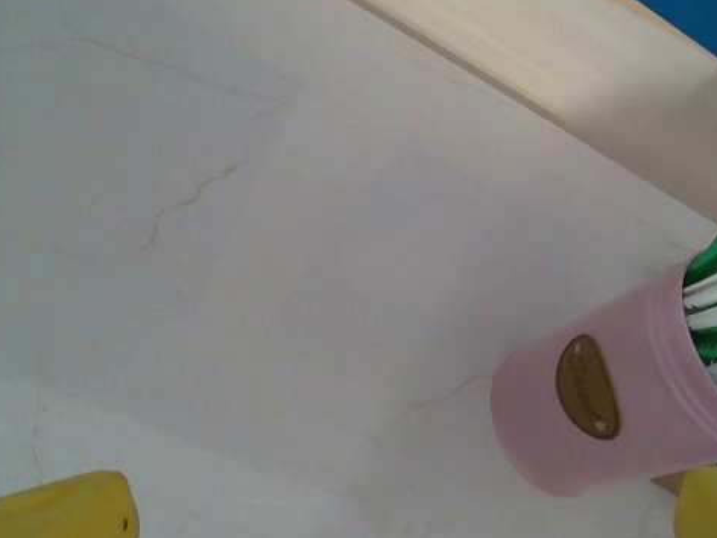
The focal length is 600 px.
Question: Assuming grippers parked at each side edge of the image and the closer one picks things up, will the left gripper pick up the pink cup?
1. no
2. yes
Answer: 1

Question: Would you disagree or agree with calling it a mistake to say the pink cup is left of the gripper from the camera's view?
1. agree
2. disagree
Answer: 1

